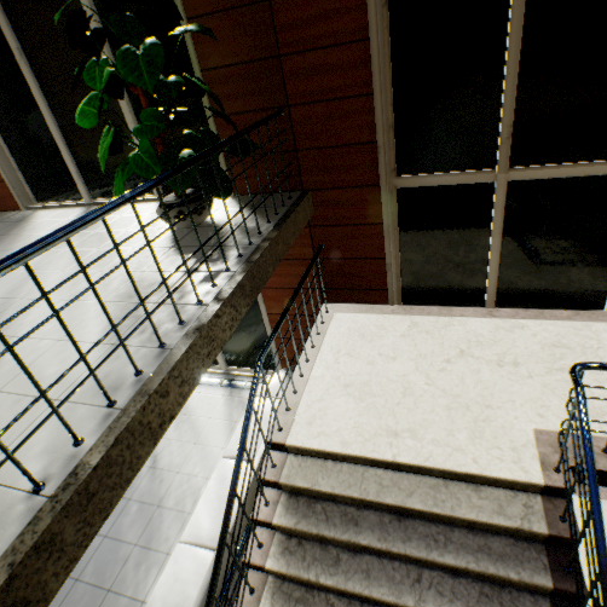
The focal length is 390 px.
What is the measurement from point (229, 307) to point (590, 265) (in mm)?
4318

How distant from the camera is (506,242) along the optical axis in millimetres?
4690

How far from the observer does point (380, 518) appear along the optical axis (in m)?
3.55

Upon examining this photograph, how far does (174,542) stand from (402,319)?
13.4 feet

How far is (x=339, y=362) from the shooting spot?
15.6 ft

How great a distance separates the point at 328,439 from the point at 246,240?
7.03 ft

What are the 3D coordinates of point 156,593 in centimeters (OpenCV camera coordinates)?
(-149, 293, 413)

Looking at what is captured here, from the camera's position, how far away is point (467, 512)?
329cm

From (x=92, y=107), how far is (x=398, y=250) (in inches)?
150

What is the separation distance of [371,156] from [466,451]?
10.5ft

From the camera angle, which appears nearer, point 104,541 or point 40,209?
point 104,541

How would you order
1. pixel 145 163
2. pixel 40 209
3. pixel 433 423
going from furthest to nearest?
pixel 40 209 → pixel 433 423 → pixel 145 163

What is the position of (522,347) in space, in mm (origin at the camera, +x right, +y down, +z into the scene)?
(2506, 490, 4416)

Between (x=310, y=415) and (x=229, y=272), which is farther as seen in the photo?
(x=310, y=415)

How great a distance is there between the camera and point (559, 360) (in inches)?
164

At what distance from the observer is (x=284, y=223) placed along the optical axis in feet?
13.4

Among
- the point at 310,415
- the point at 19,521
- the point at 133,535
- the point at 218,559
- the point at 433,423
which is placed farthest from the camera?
the point at 133,535

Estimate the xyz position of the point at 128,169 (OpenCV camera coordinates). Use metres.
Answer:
(-1.88, -1.45, 4.11)

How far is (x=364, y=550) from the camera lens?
11.5 feet

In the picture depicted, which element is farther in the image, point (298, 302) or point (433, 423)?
point (298, 302)

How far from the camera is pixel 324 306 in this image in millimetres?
5765

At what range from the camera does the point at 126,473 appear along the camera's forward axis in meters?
2.12

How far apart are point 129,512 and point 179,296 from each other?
4064mm
